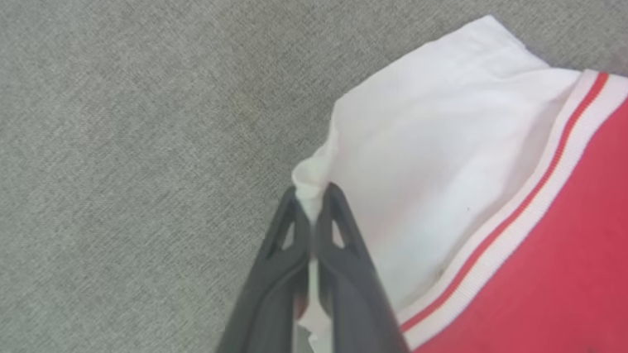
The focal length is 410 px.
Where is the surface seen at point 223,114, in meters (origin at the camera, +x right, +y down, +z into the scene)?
(-0.038, -0.027, 0.173)

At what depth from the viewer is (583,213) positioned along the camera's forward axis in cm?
16.3

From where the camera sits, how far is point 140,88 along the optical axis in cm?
17.6

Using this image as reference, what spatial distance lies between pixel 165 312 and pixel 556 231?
16.7 centimetres

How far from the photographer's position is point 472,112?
6.37 inches

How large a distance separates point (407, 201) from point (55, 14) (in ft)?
0.579

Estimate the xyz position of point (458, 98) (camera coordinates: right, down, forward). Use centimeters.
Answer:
(5.9, -3.2, 16.2)

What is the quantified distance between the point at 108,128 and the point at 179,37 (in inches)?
1.97

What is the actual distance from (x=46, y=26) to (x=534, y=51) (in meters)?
0.214

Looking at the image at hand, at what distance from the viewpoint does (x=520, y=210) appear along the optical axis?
0.532ft

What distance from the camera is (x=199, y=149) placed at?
0.568ft

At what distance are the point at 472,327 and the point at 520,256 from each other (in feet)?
0.117

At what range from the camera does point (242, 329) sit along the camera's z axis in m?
0.068

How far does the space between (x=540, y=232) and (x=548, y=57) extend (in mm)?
73

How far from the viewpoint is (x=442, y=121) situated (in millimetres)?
162

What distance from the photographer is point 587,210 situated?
0.533 ft

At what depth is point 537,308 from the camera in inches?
6.47

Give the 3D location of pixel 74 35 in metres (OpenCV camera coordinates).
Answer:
(-0.106, -0.063, 0.180)
